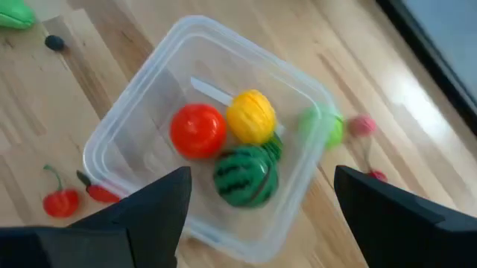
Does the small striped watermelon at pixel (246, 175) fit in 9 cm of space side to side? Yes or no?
Yes
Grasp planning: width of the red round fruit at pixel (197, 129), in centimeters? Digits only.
5.6
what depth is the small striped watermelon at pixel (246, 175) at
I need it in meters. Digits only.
0.211
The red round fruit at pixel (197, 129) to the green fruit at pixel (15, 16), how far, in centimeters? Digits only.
21.3
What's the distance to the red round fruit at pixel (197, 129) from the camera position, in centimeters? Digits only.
22.8
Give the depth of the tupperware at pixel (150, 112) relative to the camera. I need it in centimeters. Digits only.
26.0
